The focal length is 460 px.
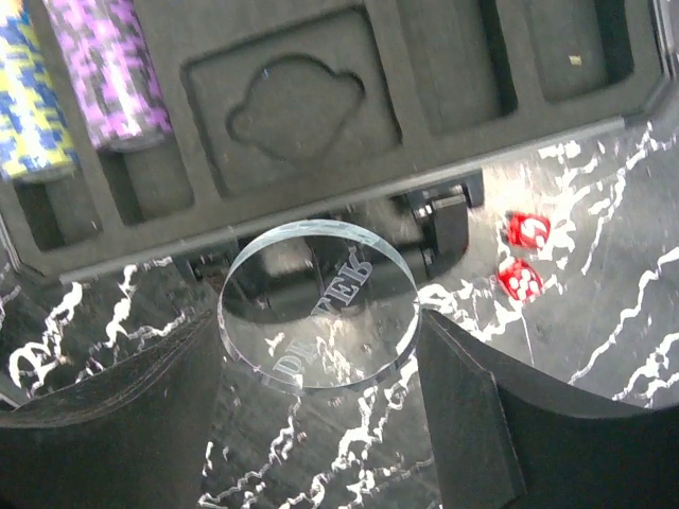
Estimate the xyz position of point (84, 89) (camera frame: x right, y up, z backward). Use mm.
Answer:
(-115, 74, -203)

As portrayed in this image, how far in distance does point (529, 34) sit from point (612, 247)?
13.3 centimetres

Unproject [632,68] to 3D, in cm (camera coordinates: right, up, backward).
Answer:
(12.7, 8.1, -20.1)

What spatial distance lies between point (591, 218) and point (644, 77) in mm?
83

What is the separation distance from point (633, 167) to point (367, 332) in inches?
7.79

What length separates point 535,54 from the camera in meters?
0.221

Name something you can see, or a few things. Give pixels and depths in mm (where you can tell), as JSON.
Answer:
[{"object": "case handle", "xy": [439, 217], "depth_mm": 228}, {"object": "clear round disc", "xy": [317, 302]}]

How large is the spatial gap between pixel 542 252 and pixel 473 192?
0.259ft

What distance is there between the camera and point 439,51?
223mm

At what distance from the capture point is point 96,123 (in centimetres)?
20.4

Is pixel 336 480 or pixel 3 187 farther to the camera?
pixel 336 480

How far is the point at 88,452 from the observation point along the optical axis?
0.061 meters

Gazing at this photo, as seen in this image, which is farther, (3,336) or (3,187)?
(3,336)

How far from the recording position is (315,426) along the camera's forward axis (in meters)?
0.294

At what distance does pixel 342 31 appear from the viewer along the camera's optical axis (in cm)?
21.4

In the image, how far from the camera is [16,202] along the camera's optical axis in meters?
0.232

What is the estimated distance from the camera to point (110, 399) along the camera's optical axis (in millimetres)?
76
